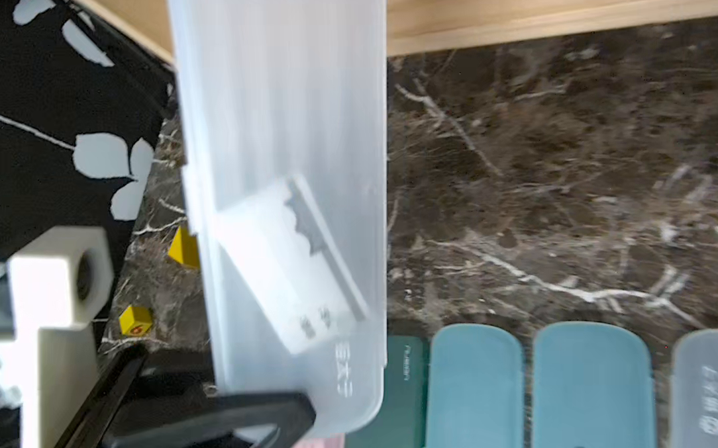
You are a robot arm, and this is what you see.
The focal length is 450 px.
<question>Which is further into the scene, the surface at 626,143 or the surface at 57,356?</question>
<answer>the surface at 626,143</answer>
<question>Check the photo: how much farther is the surface at 533,186 than the surface at 342,308 in inches?</question>
<answer>8.4in</answer>
<question>The surface at 368,0 is how far from the camera in inches?</question>
<answer>6.4in</answer>
<question>Camera distance of the surface at 12,145 in inches?</question>
<answer>24.3in</answer>
